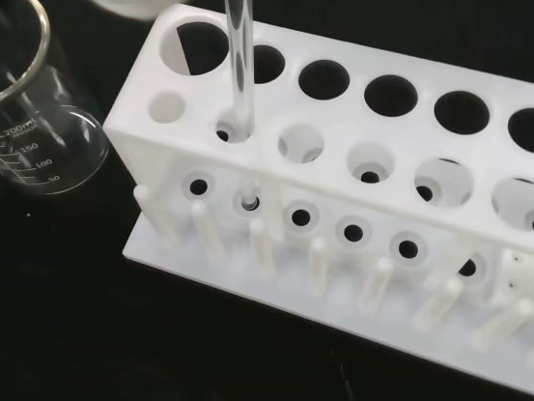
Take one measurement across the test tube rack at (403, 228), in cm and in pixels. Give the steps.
True size ≈ 13.1 cm
Edges: (314, 320), (398, 54)
Size in the image = sqrt((398 - 314)^2 + (320 - 54)^2) = 279 px
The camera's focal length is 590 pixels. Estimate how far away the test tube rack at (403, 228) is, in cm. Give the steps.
Depth = focal length * true size / size in the image = 590 * 13.1 / 279 = 27.7 cm
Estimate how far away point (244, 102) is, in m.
0.23
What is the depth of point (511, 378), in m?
0.27
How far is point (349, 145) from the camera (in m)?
0.23
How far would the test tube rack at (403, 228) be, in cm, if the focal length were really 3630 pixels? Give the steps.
Depth = focal length * true size / size in the image = 3630 * 13.1 / 279 = 170.4 cm
